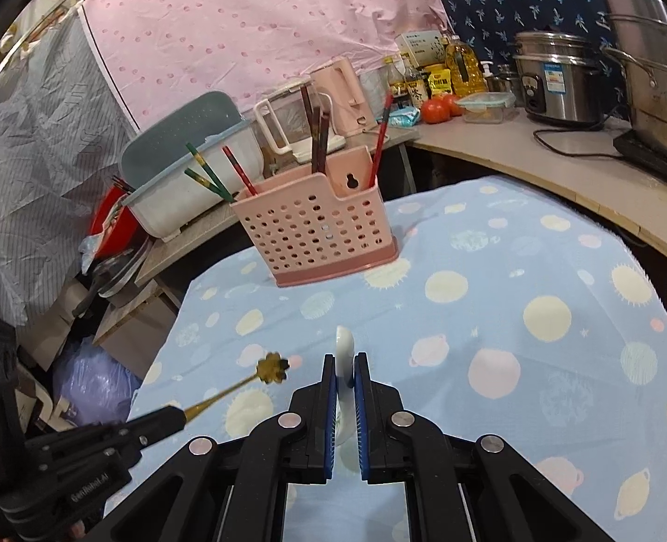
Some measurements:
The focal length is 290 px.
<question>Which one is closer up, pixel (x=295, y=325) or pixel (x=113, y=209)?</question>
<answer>Pixel (x=295, y=325)</answer>
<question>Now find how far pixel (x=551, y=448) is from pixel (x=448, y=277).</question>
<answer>8.6 inches</answer>
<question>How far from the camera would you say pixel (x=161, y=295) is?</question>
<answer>27.7 inches</answer>
